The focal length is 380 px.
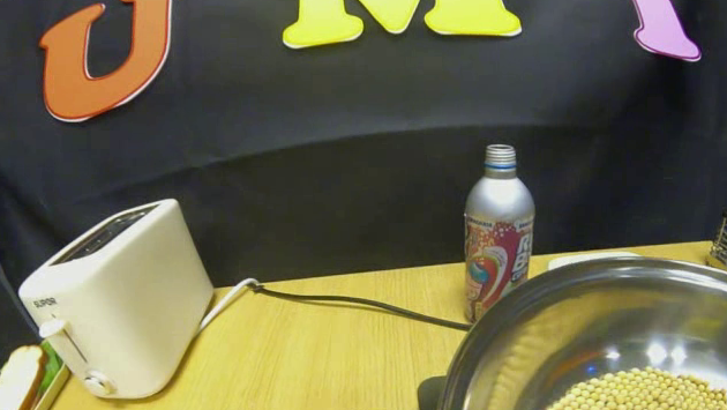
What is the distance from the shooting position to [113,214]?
531mm

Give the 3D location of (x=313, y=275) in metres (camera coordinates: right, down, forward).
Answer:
(-0.082, 0.126, 0.584)

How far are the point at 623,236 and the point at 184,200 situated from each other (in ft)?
2.44

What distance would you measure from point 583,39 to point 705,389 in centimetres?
56.6

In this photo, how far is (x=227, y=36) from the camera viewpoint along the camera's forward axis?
1.590 feet

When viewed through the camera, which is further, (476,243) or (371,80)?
(371,80)

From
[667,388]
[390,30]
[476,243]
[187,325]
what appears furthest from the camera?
[390,30]

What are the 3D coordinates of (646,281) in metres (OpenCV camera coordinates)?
(0.185, 0.044, 0.186)

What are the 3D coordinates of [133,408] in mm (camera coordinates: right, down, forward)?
(-235, 199, 256)

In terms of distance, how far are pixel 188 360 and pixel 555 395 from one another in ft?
1.13

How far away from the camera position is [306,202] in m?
0.56

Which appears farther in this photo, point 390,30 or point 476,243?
point 390,30

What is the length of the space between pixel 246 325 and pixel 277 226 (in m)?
0.22

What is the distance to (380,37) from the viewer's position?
1.634 ft

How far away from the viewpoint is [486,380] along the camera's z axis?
151 mm

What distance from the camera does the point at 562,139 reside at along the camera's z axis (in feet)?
1.68

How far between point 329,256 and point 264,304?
0.18 metres

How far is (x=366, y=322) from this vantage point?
0.36 meters

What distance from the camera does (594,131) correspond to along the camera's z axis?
501 mm

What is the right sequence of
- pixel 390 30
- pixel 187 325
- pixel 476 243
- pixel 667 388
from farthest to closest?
pixel 390 30
pixel 187 325
pixel 476 243
pixel 667 388

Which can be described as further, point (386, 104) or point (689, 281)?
point (386, 104)

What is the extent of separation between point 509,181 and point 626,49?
1.516 feet

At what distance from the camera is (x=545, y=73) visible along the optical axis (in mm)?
490
